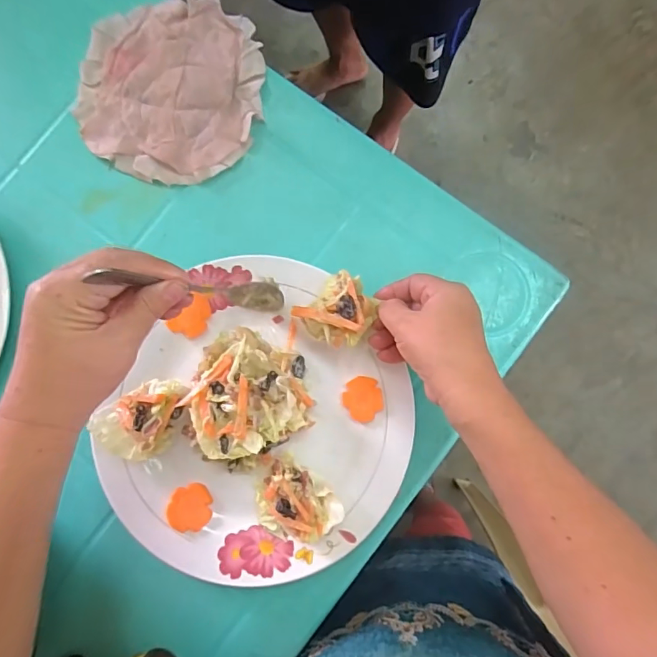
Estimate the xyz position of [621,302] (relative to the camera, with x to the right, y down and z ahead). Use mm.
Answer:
(694, -61, 1107)

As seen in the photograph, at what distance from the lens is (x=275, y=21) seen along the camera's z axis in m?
1.14

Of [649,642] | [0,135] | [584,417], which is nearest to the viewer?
[649,642]

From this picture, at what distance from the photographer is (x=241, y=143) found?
1.381ft

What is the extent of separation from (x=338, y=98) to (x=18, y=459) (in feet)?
3.69

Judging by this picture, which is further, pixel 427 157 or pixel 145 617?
pixel 427 157

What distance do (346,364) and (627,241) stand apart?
1.01 meters

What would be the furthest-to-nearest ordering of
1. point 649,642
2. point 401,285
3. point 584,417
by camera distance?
1. point 584,417
2. point 401,285
3. point 649,642

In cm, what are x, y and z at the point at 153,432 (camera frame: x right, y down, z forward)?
(-13.8, 8.2, 36.7)

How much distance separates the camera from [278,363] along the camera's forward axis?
385 millimetres

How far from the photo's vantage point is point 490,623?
0.39 meters

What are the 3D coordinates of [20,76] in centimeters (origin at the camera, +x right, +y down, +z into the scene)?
(-29.4, -24.1, 44.7)

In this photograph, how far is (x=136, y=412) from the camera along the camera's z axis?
371mm

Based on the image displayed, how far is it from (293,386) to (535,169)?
0.99 m

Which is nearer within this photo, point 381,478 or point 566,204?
point 381,478

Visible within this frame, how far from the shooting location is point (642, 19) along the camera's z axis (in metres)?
1.14

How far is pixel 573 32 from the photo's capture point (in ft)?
3.77

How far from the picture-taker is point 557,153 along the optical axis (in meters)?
1.11

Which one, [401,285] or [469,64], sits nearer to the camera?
[401,285]

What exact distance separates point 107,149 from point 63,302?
24.8cm

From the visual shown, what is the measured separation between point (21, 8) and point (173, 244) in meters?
0.28

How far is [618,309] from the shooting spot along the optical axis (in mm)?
1107

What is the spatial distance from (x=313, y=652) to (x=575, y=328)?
3.178 ft
